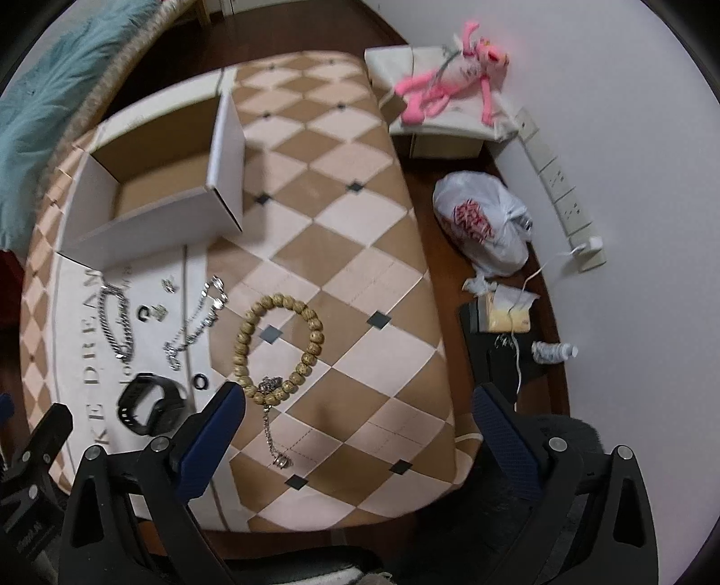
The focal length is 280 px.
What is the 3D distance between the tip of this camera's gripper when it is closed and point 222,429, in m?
0.067

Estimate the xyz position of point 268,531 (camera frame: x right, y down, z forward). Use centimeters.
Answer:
(-7.7, 19.4, 17.2)

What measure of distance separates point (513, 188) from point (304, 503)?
84.7cm

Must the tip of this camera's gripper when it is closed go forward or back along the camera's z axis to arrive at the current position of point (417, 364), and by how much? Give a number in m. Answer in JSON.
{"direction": "forward", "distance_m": 0.079}

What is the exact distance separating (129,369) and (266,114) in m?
0.300

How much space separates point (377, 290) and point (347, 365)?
0.203 feet

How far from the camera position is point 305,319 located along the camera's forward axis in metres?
0.205

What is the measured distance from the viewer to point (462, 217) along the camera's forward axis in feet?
1.856

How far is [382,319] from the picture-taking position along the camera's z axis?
0.213 m

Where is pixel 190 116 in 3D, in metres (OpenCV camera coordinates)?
(-0.158, -0.180, 0.181)

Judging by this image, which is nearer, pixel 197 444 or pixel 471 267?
pixel 197 444

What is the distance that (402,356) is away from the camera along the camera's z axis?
0.686 ft

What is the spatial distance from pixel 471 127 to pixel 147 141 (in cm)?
71.5

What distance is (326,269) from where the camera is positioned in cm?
21.7

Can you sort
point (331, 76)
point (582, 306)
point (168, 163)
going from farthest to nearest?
point (582, 306)
point (331, 76)
point (168, 163)

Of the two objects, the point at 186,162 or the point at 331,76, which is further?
the point at 331,76

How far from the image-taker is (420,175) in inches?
29.11

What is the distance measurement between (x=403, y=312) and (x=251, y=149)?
0.722ft

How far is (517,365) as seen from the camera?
63.6cm

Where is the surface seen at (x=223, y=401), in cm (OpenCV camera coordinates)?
(-5.0, 3.5, 9.0)

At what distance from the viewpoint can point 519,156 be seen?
1.907 feet

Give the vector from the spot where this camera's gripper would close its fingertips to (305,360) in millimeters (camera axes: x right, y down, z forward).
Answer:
(-39, 3, 66)

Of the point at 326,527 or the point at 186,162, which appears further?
the point at 186,162

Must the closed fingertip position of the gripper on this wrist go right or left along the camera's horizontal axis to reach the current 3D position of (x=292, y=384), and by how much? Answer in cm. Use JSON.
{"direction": "left", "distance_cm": 4.9}

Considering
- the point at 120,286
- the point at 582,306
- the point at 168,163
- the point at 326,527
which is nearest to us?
the point at 326,527

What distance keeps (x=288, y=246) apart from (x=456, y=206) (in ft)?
1.662

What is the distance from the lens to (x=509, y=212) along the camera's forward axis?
0.554m
